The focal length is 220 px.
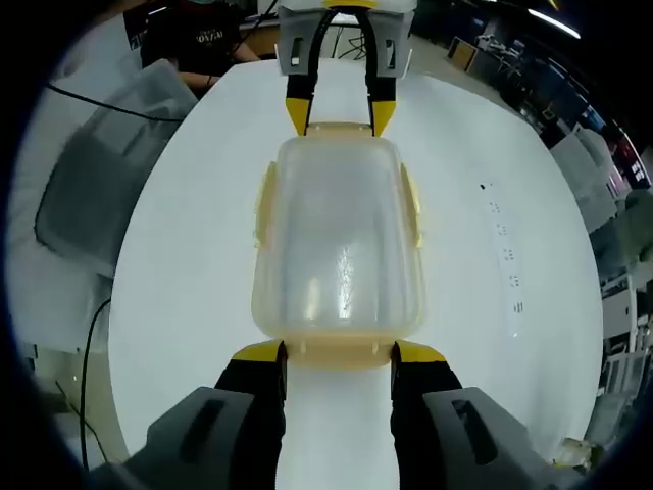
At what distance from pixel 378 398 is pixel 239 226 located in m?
0.250

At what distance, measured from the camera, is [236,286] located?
8.47 inches

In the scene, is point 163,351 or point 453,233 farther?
point 453,233

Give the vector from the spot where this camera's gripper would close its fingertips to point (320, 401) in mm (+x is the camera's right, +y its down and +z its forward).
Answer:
(-24, 100, 50)

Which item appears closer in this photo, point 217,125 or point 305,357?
point 305,357

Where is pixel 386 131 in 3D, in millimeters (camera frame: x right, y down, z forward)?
(92, -204, 330)

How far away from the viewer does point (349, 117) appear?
33.6 cm

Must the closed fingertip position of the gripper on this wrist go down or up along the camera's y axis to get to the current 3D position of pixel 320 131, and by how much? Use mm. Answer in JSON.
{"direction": "up", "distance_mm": 157}

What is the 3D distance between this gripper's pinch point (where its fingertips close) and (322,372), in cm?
9.5

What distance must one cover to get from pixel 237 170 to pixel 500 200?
44.4cm

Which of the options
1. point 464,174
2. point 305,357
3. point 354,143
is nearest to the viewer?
point 305,357

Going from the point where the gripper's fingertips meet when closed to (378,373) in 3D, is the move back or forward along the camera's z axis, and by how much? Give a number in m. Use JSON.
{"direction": "forward", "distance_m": 0.065}

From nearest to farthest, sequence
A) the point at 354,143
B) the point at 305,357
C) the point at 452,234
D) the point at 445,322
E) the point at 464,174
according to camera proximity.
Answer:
1. the point at 305,357
2. the point at 354,143
3. the point at 445,322
4. the point at 452,234
5. the point at 464,174

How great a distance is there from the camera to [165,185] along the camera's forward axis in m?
0.258

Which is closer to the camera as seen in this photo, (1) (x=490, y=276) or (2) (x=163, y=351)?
(2) (x=163, y=351)

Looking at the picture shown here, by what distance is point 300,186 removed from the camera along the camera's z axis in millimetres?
149

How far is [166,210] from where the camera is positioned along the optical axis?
0.793 ft

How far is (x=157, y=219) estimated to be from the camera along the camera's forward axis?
0.235 meters

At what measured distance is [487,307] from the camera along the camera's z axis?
0.739 ft

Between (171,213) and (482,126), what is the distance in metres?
0.703

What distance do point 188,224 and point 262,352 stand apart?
0.758 ft

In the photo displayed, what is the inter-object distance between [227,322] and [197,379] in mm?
82

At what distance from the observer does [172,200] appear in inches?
9.78

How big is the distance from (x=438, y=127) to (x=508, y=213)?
0.738 ft

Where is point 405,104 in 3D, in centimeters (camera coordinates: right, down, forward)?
(15.9, -31.7, 38.1)

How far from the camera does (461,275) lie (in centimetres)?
24.0

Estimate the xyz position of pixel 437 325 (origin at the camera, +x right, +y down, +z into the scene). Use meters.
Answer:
(0.118, 0.088, 0.215)
